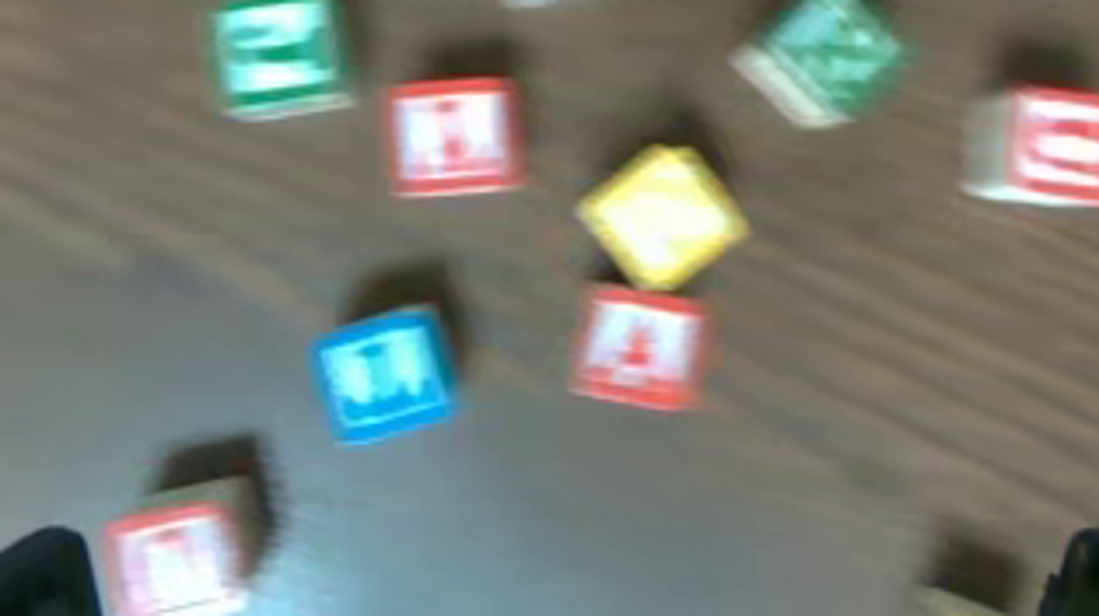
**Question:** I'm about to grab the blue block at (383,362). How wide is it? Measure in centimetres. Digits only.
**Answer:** 3.6

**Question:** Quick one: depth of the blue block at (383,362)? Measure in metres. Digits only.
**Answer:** 0.308

